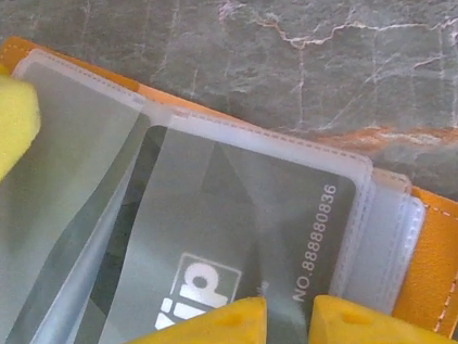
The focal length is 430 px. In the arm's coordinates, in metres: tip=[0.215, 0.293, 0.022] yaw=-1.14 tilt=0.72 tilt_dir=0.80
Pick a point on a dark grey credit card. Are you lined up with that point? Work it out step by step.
Dark grey credit card: pixel (255, 216)
Going straight down, the gripper lands at: (294, 317)
Offset right in the picture ≈ -0.009 m
Offset up in the picture ≈ 0.023 m
Picture right, in the arm's axes = (cos(yaw), sin(yaw)) = (cos(-1.14), sin(-1.14)) = (0.418, -0.909)
Picture up, in the arm's axes = (-sin(yaw), cos(yaw)) = (0.909, 0.418)
Move = offset right × picture right + offset up × picture up = -0.009 × (0.418, -0.909) + 0.023 × (0.909, 0.418) = (0.017, 0.018) m
New position = tip + move = (0.215, 0.293) + (0.017, 0.018) = (0.232, 0.311) m
Distance to move = √(0.017² + 0.018²) = 0.025 m
Lined up (within 0.02 m)? 0.025 ≥ 0.02, so no
